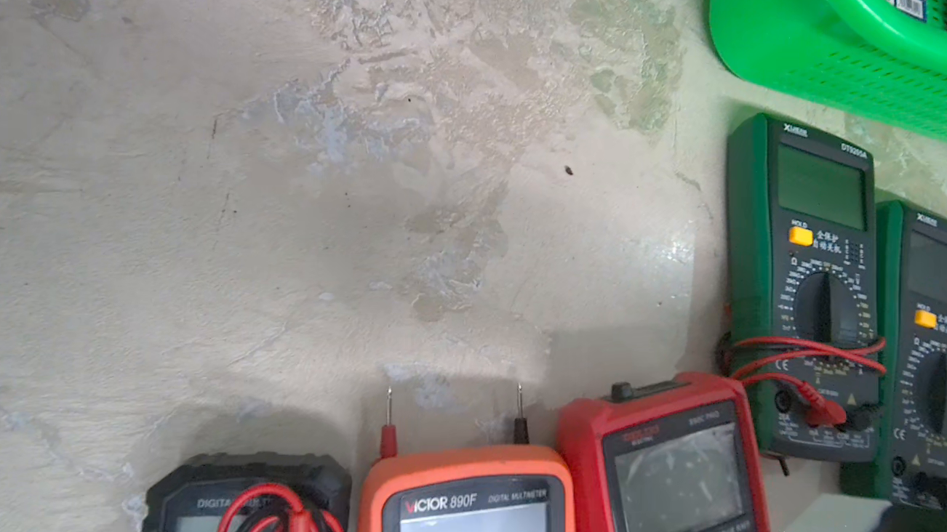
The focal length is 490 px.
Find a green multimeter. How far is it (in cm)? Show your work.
Location: (802, 251)
Endpoints: (796, 456), (805, 125)
Apparent span = √((805 - 796)² + (456 - 125)²) = 331 px
Physical span ≈ 16.2 cm
Distance from the camera = focal length · physical span / apparent span = 490 · 16.2 / 331 = 24.0 cm
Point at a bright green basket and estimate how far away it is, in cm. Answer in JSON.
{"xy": [812, 35], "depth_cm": 22.8}
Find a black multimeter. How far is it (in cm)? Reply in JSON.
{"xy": [187, 502], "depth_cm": 16.4}
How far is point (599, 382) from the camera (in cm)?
24.3
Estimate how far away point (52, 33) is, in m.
0.186
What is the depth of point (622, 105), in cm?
26.3
